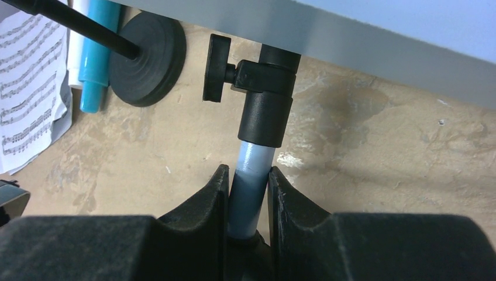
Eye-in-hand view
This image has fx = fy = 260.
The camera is nineteen centimetres above the floor.
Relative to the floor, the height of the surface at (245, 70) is nine centimetres.
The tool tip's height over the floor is six centimetres.
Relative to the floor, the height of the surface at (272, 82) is eight centimetres.
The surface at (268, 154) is seven centimetres above the floor.
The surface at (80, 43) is three centimetres above the floor.
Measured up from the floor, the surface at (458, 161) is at zero centimetres.
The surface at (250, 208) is seven centimetres above the floor.
